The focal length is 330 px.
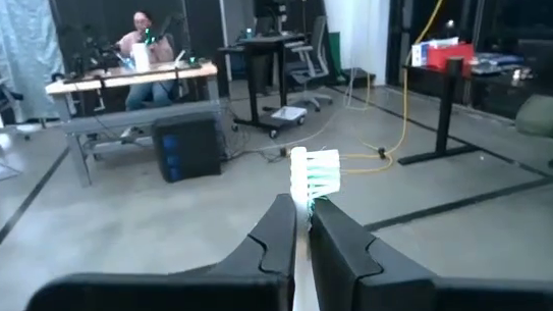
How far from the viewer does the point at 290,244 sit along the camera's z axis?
0.071 meters

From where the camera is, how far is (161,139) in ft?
8.099

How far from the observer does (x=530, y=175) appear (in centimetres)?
244.7

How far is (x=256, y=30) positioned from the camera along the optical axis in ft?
11.082

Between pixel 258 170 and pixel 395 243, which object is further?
pixel 258 170

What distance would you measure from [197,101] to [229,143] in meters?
0.520

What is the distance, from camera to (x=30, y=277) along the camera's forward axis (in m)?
1.726

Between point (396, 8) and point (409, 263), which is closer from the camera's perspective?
point (409, 263)

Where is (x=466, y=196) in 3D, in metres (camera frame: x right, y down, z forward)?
(1.294, 0.277, 2.261)

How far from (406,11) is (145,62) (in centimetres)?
369.0

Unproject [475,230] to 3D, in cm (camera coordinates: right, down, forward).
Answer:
(113.7, 43.2, 190.6)

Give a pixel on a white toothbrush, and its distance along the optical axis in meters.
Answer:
[312,173], 0.109 meters

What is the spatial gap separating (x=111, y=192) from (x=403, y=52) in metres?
4.231

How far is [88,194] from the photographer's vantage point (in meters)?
2.563

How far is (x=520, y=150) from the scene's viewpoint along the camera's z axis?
9.363 ft

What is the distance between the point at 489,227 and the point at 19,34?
16.437ft

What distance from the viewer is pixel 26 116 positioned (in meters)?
4.139

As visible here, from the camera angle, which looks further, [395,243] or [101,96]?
[101,96]
